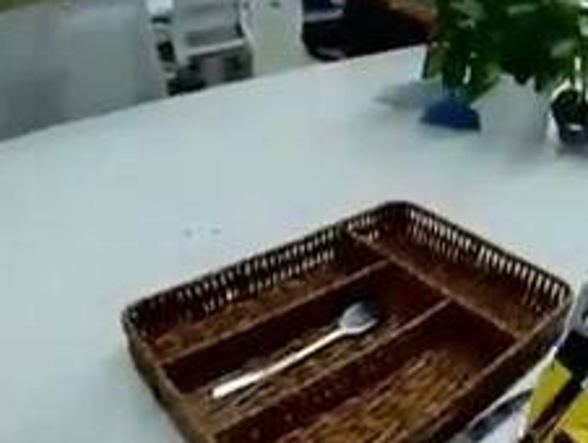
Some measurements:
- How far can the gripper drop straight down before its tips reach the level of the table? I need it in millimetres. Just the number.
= 254
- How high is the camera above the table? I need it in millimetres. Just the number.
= 350
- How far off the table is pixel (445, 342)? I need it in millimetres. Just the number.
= 0
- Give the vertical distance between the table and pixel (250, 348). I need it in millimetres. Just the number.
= 17
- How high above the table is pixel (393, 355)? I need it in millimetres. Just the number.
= 20
